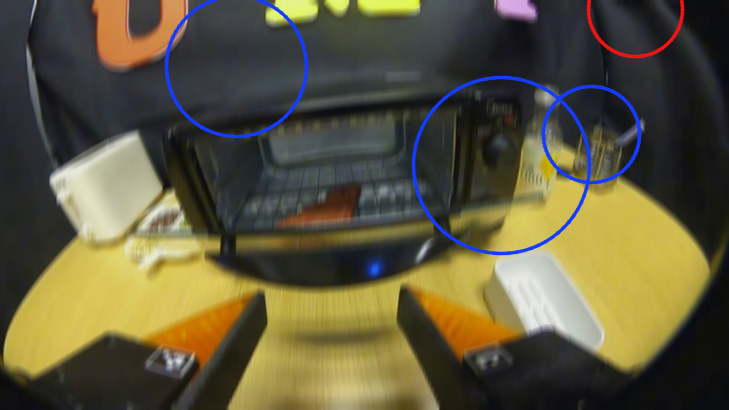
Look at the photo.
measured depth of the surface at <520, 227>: 0.32 meters
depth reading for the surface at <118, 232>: 0.31 meters
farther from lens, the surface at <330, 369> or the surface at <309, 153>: The surface at <309, 153>
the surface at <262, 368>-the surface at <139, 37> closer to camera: The surface at <262, 368>
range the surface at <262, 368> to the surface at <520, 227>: 0.34 meters
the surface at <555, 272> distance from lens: 0.20 meters
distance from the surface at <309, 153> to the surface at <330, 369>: 0.35 meters
